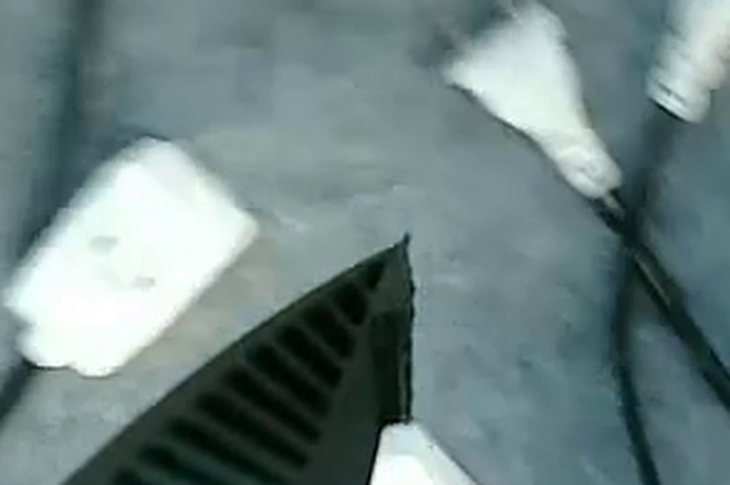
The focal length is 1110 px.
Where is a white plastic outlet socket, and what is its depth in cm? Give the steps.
Position in the image: (144, 238)
Endpoints: (26, 355), (208, 173)
Apparent size = √((208 - 26)² + (355 - 173)²) = 257 px
Actual size ≈ 6.2 cm
Distance from the camera = focal length × actual size / apparent size = 1110 × 6.2 / 257 = 26.8 cm
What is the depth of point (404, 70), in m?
0.248
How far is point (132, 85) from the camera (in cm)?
25.5
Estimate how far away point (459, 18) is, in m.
0.245
